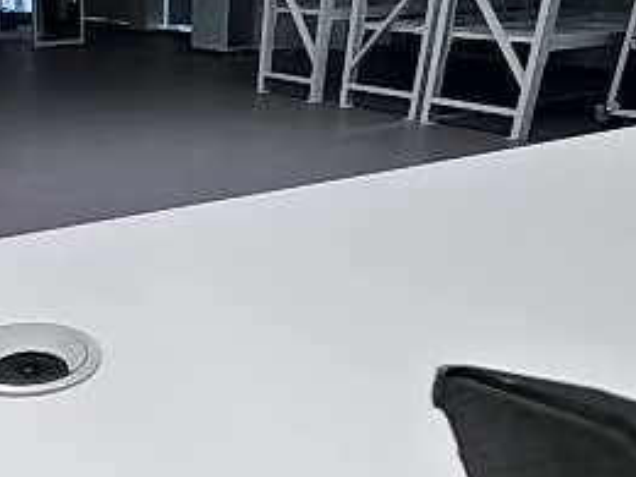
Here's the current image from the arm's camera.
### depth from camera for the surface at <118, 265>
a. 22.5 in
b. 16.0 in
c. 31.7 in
b

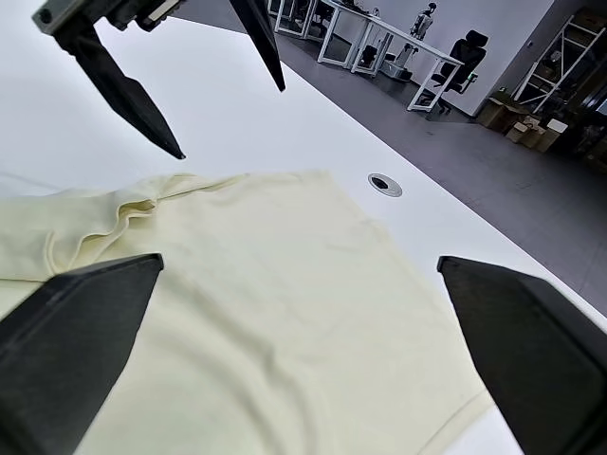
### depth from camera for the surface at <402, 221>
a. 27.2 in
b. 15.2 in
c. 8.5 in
b

